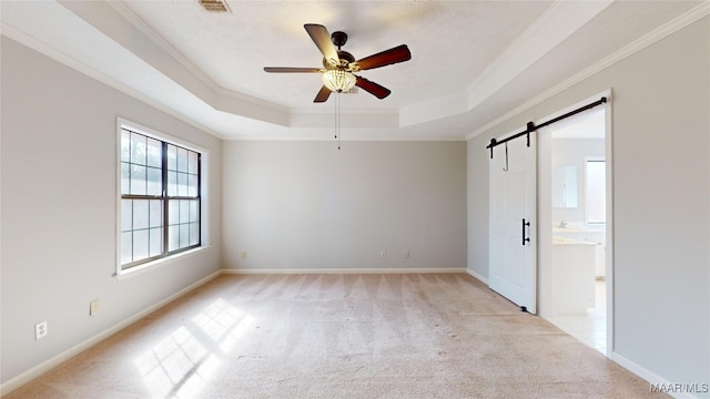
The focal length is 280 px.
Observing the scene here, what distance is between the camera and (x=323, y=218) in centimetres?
502

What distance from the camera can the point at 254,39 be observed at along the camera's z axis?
7.92 ft

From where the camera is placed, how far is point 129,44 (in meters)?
2.12

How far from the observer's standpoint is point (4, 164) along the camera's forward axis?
1.88 m

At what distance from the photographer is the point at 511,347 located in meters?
2.52

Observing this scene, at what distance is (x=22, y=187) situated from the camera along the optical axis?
197 centimetres

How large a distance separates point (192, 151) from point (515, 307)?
16.6ft

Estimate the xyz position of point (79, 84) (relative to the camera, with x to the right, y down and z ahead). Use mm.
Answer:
(-2380, -991, 2379)

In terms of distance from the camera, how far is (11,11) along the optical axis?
1.70 meters

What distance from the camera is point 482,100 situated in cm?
327

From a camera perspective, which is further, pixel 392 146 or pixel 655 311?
pixel 392 146

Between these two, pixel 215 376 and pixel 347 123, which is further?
pixel 347 123

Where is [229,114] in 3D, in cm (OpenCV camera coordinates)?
(-169, -114, 369)

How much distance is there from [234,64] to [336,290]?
315 cm

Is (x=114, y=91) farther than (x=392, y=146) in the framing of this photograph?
No

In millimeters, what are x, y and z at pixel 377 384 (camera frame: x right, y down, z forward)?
(167, 1355, 2021)

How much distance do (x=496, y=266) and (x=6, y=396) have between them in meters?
4.94

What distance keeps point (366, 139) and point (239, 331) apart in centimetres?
356

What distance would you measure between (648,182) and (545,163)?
122cm

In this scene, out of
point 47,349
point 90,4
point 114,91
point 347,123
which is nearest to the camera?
point 90,4

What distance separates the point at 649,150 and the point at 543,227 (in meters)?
1.35

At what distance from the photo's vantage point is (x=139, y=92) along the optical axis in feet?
9.70

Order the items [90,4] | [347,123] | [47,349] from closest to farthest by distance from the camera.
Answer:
1. [90,4]
2. [47,349]
3. [347,123]
